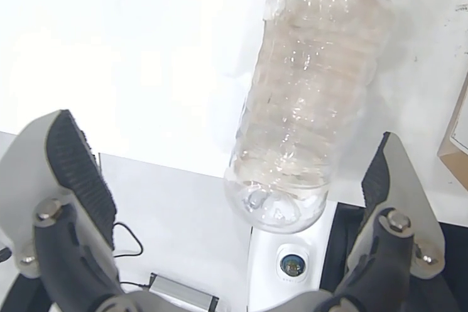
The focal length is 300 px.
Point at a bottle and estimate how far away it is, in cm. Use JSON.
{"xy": [311, 80], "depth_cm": 15.0}
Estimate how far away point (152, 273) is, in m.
1.186
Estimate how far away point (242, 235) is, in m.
1.045
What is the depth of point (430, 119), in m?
0.198
